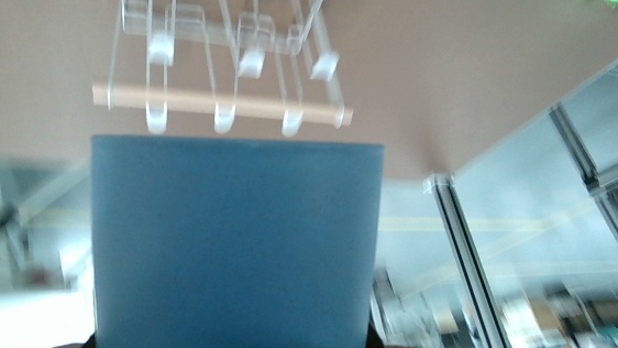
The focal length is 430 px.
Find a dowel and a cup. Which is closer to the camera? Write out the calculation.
Dowel: at (223, 102), depth ≈ 39.7 cm
Cup: at (235, 265), depth ≈ 8.6 cm
Comparison: 8.6 < 39.7
Closer to the camera: cup
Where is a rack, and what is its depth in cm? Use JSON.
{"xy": [228, 33], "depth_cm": 55.2}
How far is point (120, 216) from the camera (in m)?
0.09
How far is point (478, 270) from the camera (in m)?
0.93
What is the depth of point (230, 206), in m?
0.08
